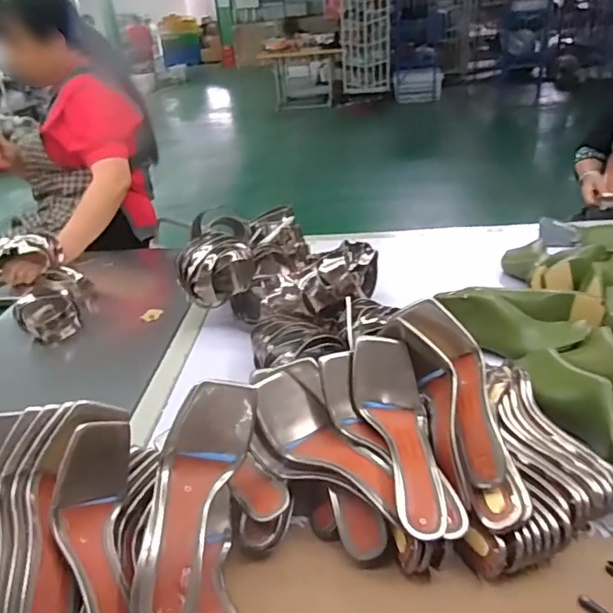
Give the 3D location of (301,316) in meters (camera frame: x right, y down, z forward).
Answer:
(-0.008, 0.016, 0.862)

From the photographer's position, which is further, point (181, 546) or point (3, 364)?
point (3, 364)

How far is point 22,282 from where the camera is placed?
1233 mm

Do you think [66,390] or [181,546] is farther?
[66,390]

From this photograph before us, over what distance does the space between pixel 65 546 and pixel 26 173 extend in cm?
135.9

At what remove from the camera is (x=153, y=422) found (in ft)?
2.507

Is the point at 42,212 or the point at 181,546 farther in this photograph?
the point at 42,212

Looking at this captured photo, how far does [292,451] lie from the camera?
57.8 centimetres

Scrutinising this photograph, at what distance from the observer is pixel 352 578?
527 mm

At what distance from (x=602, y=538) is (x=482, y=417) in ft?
0.553

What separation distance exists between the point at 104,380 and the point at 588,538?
0.864m

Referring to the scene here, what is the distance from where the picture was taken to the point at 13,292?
4.038 ft

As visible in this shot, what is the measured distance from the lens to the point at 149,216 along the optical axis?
61.54 inches

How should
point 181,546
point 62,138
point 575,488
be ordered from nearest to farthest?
point 181,546 → point 575,488 → point 62,138

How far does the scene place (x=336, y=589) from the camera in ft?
1.700

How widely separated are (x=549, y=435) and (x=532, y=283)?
39.3cm

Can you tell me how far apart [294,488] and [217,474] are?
0.374 ft

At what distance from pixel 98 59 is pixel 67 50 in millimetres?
81

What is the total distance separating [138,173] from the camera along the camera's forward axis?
152.6cm

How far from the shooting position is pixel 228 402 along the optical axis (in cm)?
55.1

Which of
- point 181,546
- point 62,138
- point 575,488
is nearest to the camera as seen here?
point 181,546

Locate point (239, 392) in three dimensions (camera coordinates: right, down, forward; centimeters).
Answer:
(-6.9, 8.9, 55.7)

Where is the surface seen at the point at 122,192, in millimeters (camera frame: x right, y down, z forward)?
(-488, -301, 1431)
